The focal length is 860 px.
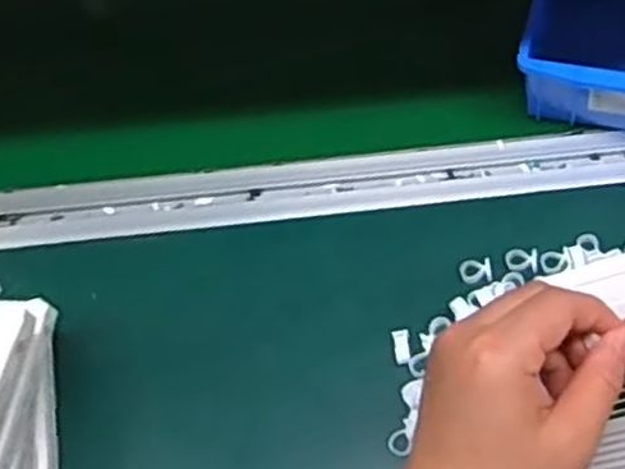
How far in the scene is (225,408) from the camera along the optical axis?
0.50 m

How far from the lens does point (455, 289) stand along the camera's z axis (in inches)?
19.68

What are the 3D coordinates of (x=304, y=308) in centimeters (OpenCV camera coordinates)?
(-0.1, 4.2, 51.7)

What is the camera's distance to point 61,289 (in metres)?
0.55

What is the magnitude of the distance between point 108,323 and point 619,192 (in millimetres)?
311

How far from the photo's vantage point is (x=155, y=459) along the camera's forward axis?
496 millimetres

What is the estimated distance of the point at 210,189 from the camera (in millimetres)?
580

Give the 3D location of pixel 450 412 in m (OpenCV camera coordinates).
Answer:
(0.057, 0.071, 0.350)

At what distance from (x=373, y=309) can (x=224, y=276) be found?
0.09 metres

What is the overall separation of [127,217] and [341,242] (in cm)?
14.0

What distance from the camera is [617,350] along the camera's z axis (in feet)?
1.17

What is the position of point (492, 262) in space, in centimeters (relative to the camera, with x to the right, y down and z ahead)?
(10.8, 1.7, 50.4)

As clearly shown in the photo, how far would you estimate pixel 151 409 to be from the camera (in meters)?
0.51

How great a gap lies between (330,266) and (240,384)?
0.08m

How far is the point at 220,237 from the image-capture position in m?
0.55

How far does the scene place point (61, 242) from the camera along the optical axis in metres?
0.58
